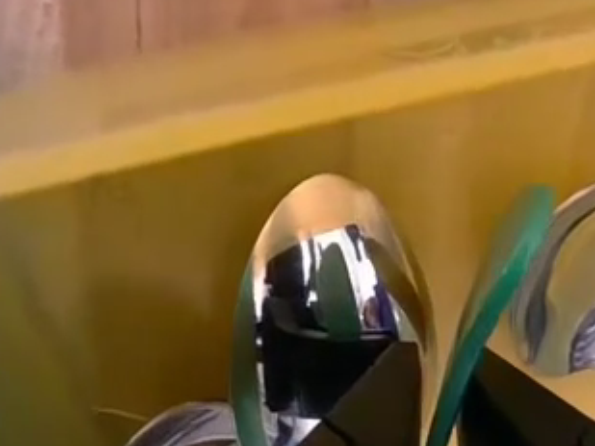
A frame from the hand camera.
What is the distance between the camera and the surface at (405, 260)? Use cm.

Around 11.2 centimetres.

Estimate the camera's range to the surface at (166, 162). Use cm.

It's about 9.8 centimetres away.

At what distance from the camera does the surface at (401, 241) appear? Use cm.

Looks like 11.2 centimetres.

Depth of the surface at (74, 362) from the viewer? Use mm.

Looks like 107 millimetres.

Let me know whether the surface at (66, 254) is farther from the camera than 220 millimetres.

No.

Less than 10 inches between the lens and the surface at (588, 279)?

Yes.

